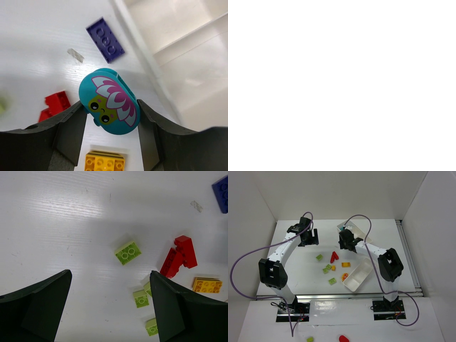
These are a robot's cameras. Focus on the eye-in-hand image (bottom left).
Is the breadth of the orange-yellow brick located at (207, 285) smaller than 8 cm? Yes.
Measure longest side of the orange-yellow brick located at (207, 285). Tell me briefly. 6.5 cm, roughly.
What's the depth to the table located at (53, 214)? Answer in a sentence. Its depth is about 27.0 cm.
